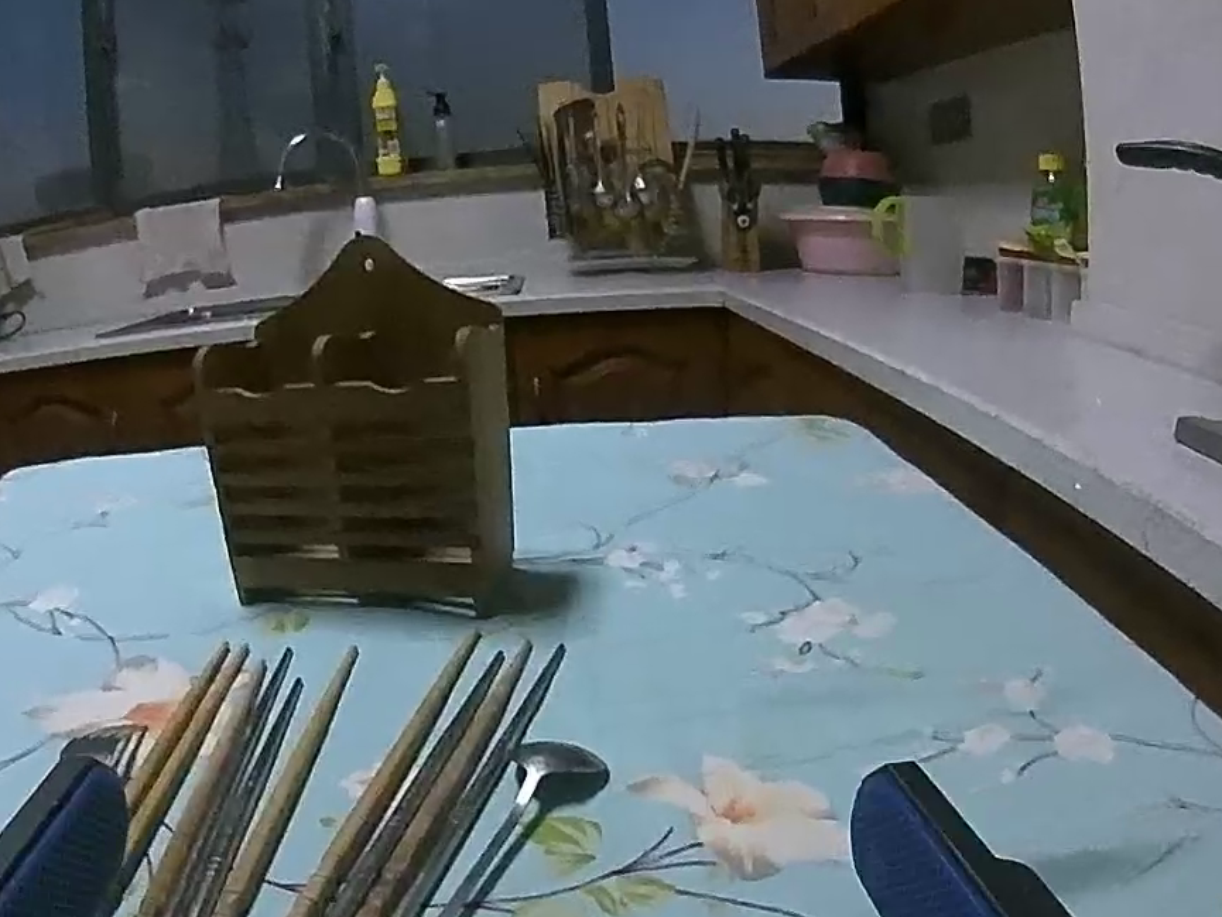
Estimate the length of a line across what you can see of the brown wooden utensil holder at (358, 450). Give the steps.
Real size ≈ 19.7 cm
Opposite edges: (347, 242), (357, 604)
Size in the image = √((357 − 347)² + (604 − 242)²) = 362 px
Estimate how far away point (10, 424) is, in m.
1.55
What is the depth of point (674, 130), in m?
2.01
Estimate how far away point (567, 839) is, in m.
0.26
